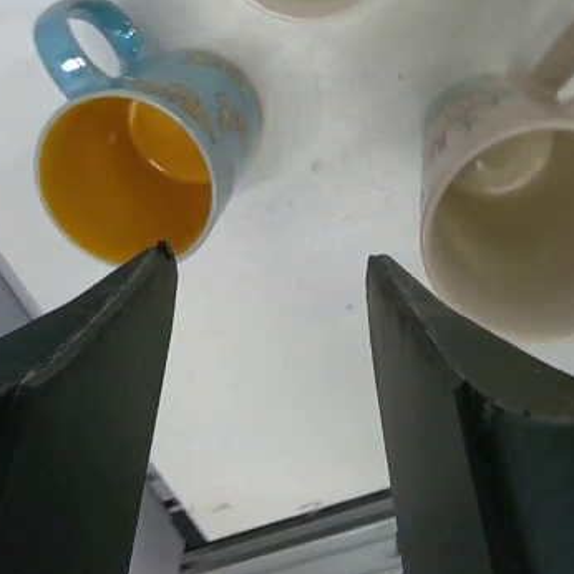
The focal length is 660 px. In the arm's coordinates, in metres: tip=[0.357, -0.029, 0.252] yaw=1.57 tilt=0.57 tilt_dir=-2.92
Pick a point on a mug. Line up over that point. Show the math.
Mug: pixel (548, 216)
Where the gripper would land: (342, 85)
Gap right in the picture ≈ 0.112 m
Gap up in the picture ≈ -0.057 m
Picture right, in the arm's axes = (cos(yaw), sin(yaw)) = (cos(1.57), sin(1.57)) = (0.001, 1.000)
Picture up, in the arm's axes = (-sin(yaw), cos(yaw)) = (-1.000, 0.001)
Move = gap right × picture right + gap up × picture up = 0.112 × (0.001, 1.000) + (-0.057) × (-1.000, 0.001) = (0.057, 0.112) m
Goal = tip + move = (0.357, -0.029) + (0.057, 0.112) = (0.414, 0.083) m
Length of the move = √(0.057² + 0.112²) = 0.126 m
Already lined up (within 0.02 m)? 0.126 ≥ 0.02, so no
